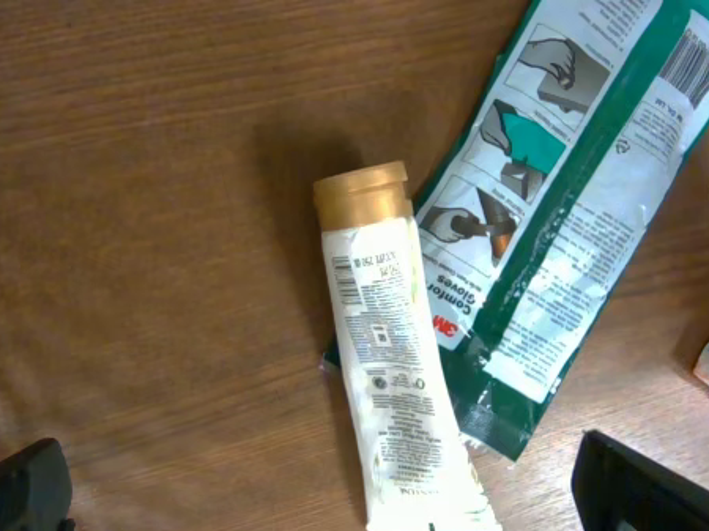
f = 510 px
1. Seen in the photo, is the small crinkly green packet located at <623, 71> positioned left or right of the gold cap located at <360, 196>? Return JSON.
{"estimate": "right"}
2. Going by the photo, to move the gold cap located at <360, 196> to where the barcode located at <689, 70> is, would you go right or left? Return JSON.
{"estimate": "right"}
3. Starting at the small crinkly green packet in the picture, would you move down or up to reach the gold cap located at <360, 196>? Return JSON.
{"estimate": "down"}
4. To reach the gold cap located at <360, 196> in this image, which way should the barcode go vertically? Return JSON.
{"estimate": "down"}
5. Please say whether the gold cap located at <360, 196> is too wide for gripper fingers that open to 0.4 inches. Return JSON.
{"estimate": true}
